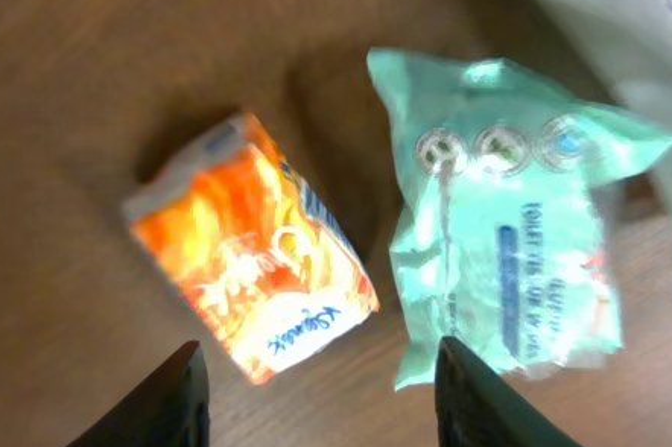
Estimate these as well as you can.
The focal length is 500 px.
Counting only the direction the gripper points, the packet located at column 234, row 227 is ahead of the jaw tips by 5.2 cm.
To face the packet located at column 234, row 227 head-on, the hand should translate 2.4 cm to the left and 0.1 cm up.
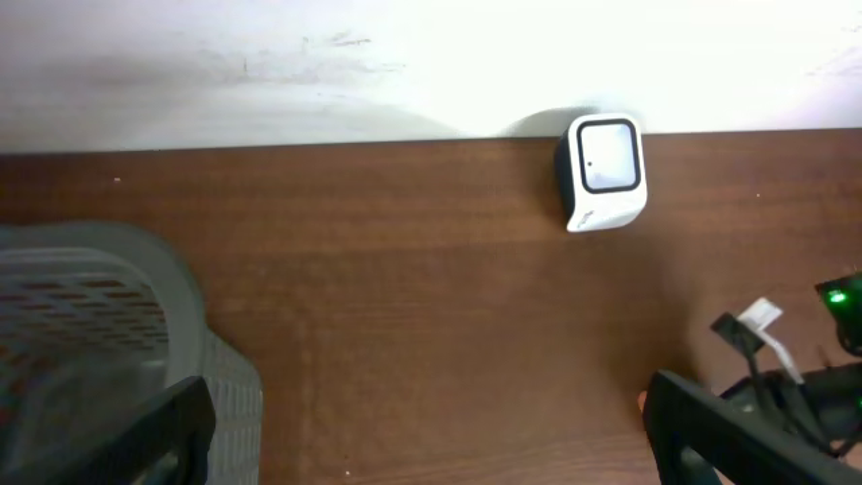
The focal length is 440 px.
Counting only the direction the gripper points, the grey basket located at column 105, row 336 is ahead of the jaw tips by 24.8 cm.
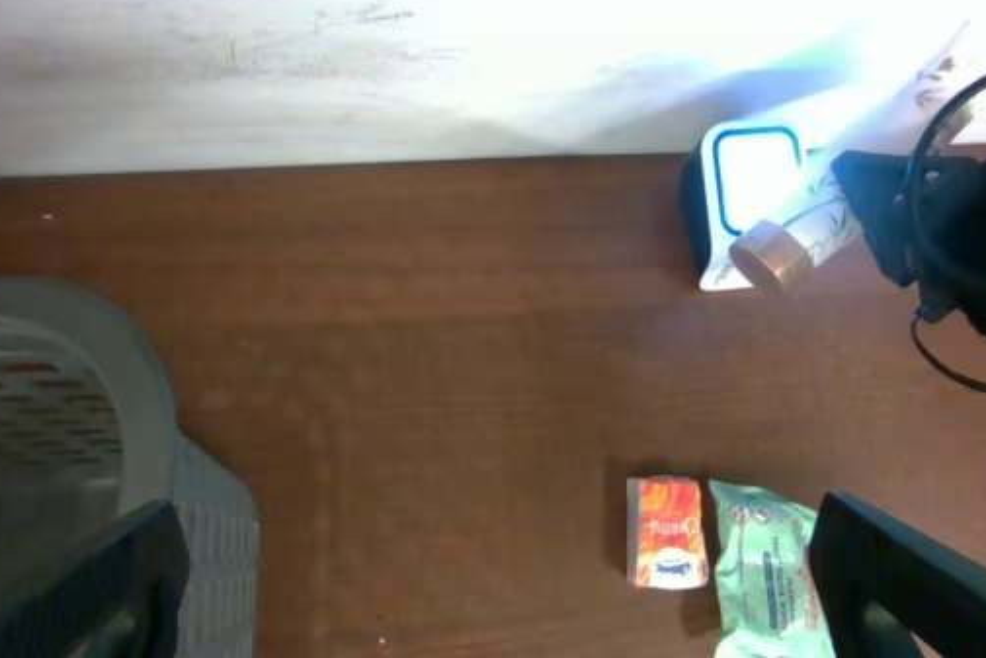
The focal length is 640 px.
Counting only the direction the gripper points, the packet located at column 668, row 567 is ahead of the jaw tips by 25.6 cm.
